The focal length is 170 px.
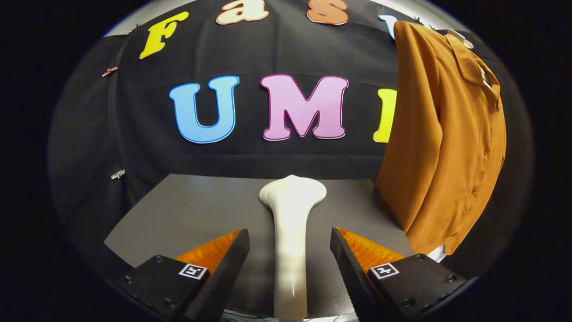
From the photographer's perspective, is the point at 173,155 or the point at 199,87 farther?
the point at 173,155

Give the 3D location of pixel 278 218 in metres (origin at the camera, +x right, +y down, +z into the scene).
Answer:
(-0.010, 0.086, 0.207)

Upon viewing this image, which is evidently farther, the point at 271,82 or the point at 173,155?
the point at 173,155

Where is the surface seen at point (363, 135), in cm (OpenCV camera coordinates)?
(36.8, -14.2, 73.2)

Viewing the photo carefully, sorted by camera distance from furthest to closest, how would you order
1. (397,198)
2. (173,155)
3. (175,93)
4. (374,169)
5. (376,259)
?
(374,169), (173,155), (175,93), (397,198), (376,259)

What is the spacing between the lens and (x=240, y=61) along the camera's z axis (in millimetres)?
547

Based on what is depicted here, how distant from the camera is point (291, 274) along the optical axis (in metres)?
0.130

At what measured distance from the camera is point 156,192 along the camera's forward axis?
304 mm

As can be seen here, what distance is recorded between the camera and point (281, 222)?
19.9 centimetres

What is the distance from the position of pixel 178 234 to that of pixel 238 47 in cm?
74.1

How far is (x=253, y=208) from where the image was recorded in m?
0.278

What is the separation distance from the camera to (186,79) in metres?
0.544

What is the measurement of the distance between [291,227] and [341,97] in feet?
2.136

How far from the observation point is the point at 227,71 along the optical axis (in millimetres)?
562

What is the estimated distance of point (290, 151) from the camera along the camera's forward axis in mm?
735

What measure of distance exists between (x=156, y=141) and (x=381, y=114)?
1.117m

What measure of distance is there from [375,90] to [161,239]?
93.4 centimetres

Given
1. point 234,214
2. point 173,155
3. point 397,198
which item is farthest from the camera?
point 173,155

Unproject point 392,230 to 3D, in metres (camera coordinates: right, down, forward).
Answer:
(0.165, 0.124, 0.200)

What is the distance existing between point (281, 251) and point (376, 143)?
30.98 inches

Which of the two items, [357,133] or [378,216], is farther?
[357,133]

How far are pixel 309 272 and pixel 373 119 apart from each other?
0.771m

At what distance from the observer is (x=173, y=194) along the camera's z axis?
12.13 inches
